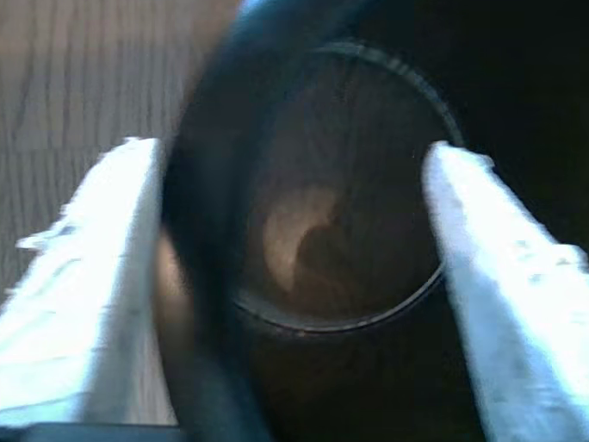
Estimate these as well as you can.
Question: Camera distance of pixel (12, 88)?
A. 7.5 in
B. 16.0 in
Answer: B

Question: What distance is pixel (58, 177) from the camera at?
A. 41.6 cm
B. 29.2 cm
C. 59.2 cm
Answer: A

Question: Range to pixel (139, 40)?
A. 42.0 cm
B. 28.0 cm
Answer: A

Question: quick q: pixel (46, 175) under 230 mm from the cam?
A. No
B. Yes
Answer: A

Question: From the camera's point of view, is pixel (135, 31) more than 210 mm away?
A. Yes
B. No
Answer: A

